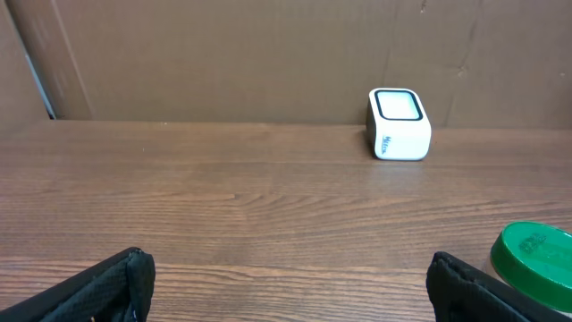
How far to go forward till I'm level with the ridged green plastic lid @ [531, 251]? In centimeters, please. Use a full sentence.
In the gripper's forward direction, the gap from the tips to the ridged green plastic lid @ [531, 251] measures 9.2 cm.
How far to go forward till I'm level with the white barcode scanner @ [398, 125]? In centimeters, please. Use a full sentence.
In the gripper's forward direction, the gap from the tips to the white barcode scanner @ [398, 125] measures 37.9 cm.
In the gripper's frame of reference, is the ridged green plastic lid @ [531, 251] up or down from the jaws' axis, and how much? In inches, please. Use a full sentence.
The gripper's vertical error to the ridged green plastic lid @ [531, 251], expressed in its own frame, is 3.2 in down.
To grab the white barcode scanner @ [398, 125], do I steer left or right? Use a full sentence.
For alignment with the white barcode scanner @ [398, 125], the direction of travel is right.
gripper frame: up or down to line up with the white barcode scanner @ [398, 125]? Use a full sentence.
In the gripper frame, the vertical direction toward the white barcode scanner @ [398, 125] is down.
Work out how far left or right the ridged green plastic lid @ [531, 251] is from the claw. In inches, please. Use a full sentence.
Measured left/right from the fingertips, the ridged green plastic lid @ [531, 251] sits 7.2 in to the right.
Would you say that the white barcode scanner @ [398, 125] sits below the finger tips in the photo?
No.
